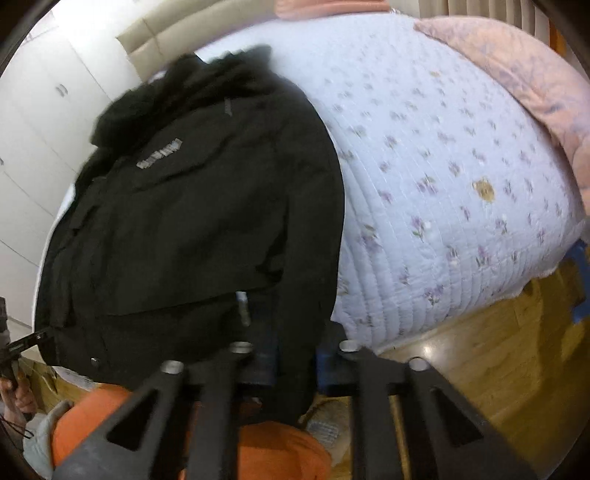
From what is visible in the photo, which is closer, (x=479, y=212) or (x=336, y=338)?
(x=336, y=338)

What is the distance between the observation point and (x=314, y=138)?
172 mm

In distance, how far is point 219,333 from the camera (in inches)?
5.73

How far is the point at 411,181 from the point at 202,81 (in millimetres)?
321

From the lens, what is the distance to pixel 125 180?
241 millimetres

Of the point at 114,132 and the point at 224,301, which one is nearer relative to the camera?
the point at 224,301

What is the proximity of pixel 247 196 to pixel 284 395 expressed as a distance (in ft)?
0.46

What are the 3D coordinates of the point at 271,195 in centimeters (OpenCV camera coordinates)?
(-1.7, -4.0, 16.9)

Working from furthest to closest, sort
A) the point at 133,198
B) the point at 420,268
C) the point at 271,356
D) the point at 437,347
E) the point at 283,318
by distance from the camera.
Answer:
the point at 437,347 > the point at 133,198 > the point at 420,268 > the point at 283,318 > the point at 271,356

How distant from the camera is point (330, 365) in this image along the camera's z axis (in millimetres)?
74

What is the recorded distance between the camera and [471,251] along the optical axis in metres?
0.14

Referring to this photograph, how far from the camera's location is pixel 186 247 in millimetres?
165

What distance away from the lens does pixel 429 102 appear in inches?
7.60

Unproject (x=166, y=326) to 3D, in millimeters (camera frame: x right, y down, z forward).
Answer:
(-97, 60, 148)

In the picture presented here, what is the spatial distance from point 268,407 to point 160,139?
0.34 meters

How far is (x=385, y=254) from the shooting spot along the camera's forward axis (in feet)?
0.52

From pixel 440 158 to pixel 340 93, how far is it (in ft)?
0.49
